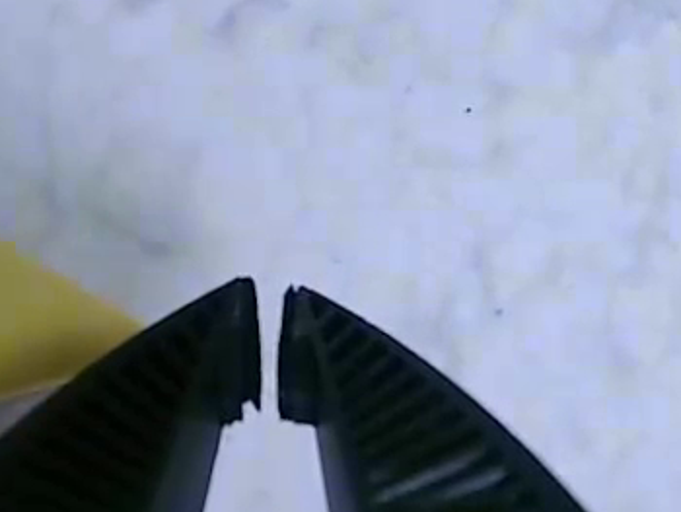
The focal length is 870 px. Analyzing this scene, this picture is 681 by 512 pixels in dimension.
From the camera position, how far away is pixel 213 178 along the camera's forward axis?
0.158 m

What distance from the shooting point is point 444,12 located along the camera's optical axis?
0.179 meters

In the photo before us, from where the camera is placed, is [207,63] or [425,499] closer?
[425,499]

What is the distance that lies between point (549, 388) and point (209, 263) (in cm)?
7.0

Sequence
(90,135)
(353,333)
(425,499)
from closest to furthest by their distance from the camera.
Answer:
(425,499), (353,333), (90,135)

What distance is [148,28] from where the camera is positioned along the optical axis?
158mm

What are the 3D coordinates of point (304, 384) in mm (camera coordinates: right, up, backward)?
(-5, -17, -120)

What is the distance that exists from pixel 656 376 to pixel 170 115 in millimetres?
109

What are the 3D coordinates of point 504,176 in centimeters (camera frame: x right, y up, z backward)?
(3.3, 1.6, -17.7)

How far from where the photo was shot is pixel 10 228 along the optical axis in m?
0.145

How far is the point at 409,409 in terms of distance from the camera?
10.6cm

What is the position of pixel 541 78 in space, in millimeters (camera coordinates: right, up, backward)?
(42, 37, -184)

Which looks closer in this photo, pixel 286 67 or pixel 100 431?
pixel 100 431

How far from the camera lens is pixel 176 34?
15.9 cm

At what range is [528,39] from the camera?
0.184 m

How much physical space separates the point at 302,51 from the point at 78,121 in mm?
45

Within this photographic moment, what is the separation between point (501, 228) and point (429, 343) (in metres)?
0.028

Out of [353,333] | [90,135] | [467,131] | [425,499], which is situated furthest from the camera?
[467,131]

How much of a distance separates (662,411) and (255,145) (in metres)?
0.096

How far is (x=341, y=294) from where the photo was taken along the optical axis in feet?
0.530

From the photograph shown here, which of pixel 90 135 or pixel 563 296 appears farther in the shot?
pixel 563 296

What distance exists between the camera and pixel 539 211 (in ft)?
0.585

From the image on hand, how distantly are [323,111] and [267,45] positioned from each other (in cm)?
1.7
